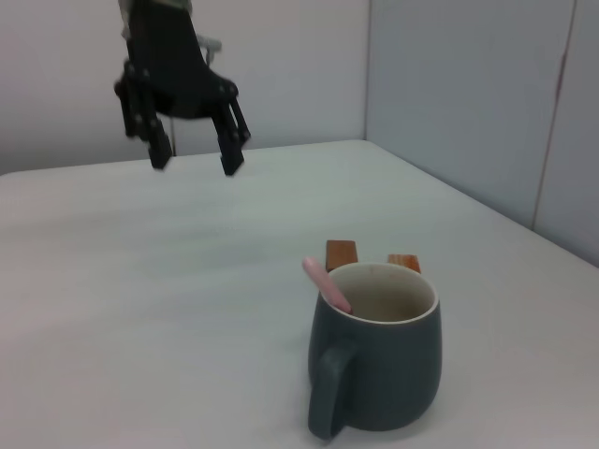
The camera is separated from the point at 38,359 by 44.2cm.
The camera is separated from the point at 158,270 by 57.4cm.
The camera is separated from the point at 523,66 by 66.4cm.
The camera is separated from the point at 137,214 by 70.0cm.
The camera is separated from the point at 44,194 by 75.3cm.
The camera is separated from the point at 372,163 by 91.3cm.
